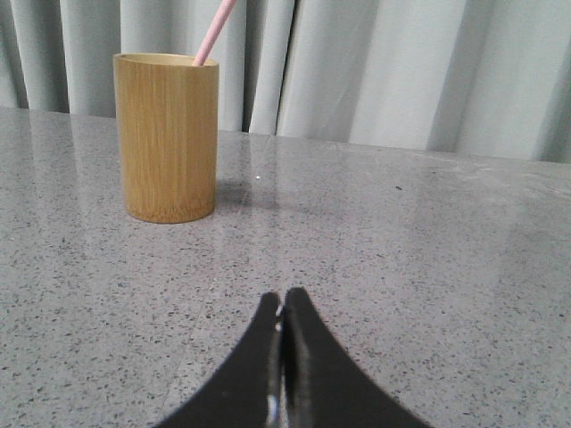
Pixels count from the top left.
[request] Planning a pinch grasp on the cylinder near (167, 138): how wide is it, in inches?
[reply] 3.0in
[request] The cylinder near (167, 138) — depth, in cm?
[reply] 33.4cm
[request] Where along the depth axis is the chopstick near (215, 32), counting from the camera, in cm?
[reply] 31.6cm
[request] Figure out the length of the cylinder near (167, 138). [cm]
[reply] 14.7cm
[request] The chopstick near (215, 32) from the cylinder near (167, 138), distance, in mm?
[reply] 85mm
